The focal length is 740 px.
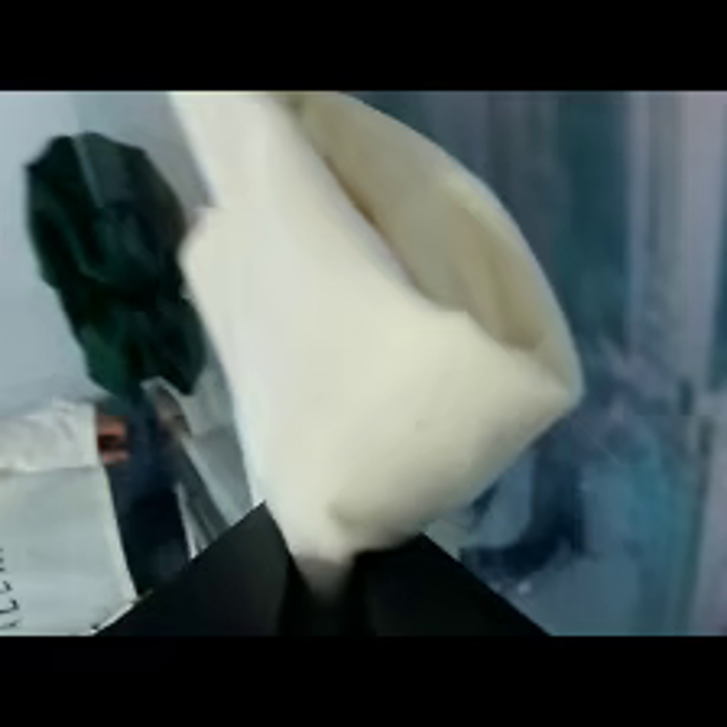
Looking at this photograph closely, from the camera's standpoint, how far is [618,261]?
226 mm

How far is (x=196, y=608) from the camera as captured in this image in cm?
12.9

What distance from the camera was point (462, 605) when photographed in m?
0.136

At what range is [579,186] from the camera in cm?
23.3

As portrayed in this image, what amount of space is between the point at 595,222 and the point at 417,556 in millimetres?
133

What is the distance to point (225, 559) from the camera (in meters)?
0.145

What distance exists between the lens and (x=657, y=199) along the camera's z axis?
0.209 meters

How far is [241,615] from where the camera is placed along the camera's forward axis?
12.9cm

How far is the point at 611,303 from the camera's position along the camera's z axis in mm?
233

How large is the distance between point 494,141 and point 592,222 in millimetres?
54

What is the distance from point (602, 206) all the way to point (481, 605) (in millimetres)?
144

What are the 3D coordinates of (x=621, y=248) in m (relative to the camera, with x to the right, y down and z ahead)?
(0.092, -0.047, 0.224)

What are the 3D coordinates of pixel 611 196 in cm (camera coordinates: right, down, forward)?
(8.8, -6.2, 22.3)

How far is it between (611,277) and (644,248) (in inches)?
0.61

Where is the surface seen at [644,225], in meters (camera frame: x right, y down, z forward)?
(0.095, -0.051, 0.215)

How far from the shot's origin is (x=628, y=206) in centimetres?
21.8
